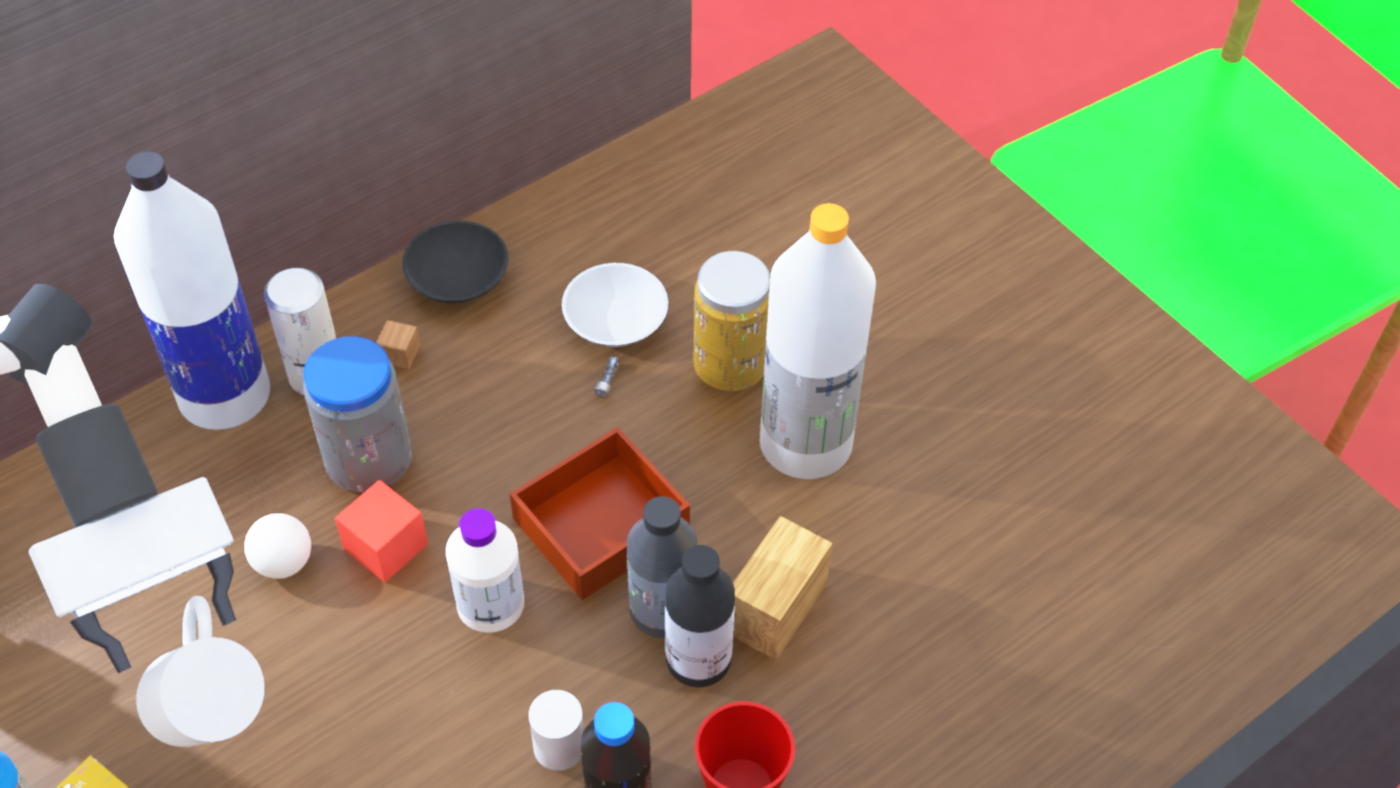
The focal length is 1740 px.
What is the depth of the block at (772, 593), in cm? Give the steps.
Real span ≈ 11.1 cm
Edge pixels: (741, 640), (813, 533)
Span in the image = √((813 - 741)² + (640 - 533)²) = 129 px
Depth = focal length · real span / span in the image = 1740 · 11.1 / 129 = 149.7 cm
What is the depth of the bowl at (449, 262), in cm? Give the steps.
Real span ≈ 10.5 cm
Edge pixels: (402, 262), (507, 262)
Span in the image = 507 - 402 = 105 px
Depth = focal length · real span / span in the image = 1740 · 10.5 / 105 = 174.0 cm
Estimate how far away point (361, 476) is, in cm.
157.9
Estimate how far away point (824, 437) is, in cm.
157.1
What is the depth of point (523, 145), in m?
2.239
